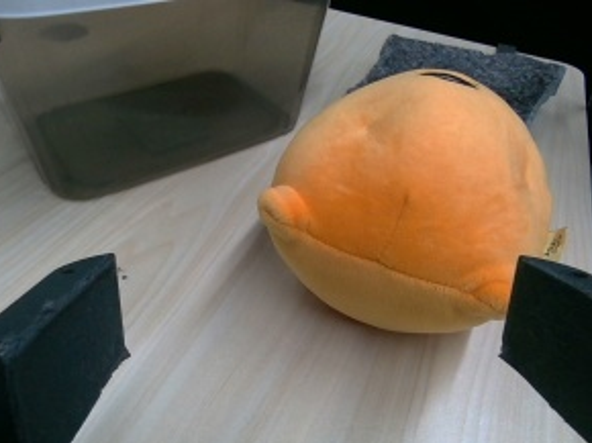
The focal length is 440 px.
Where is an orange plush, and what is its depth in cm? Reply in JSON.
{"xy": [405, 205], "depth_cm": 16.5}
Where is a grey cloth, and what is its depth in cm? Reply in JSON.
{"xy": [521, 76], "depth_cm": 37.6}
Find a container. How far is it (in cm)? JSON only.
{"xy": [145, 86], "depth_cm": 25.8}
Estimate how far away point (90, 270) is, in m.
0.082
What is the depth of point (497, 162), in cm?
17.3
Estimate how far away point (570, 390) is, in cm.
8.0
